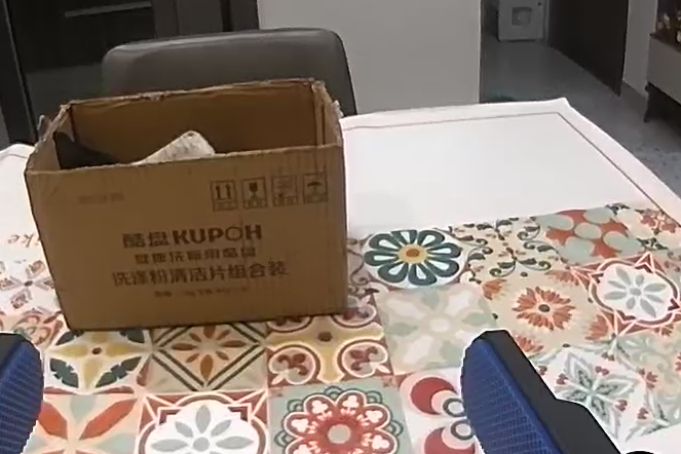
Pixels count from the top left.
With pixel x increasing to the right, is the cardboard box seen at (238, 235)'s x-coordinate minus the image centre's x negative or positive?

negative

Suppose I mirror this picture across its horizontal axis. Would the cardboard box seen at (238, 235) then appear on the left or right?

left

